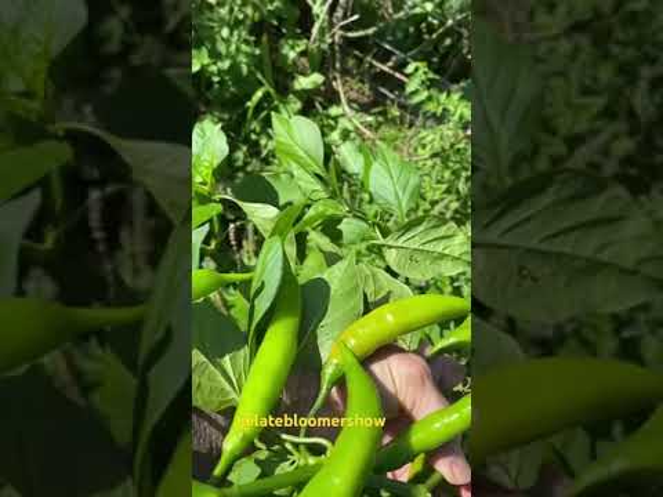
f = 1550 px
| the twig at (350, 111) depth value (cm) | 268.1 |
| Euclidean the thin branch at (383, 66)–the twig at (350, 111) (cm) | 9.5 |
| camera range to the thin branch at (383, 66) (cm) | 266.8 |
